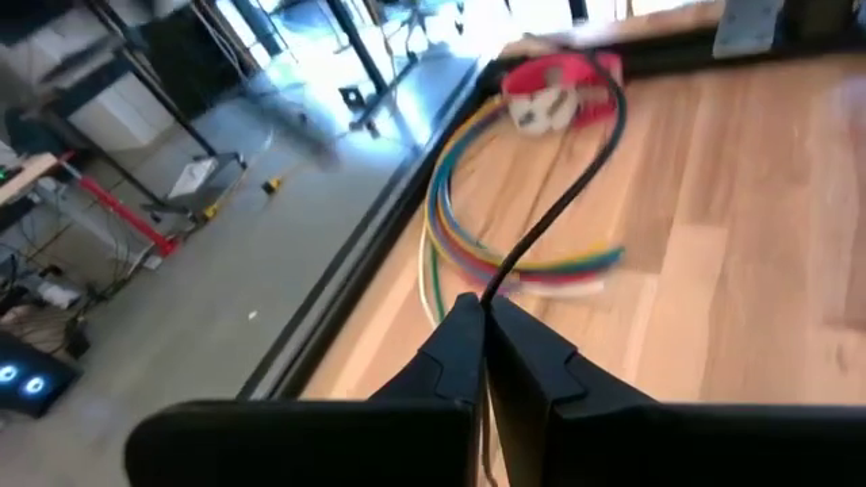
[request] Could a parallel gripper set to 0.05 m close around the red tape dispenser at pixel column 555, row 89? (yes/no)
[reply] no
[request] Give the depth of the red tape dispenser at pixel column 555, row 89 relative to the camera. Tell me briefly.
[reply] Maybe 0.474 m.
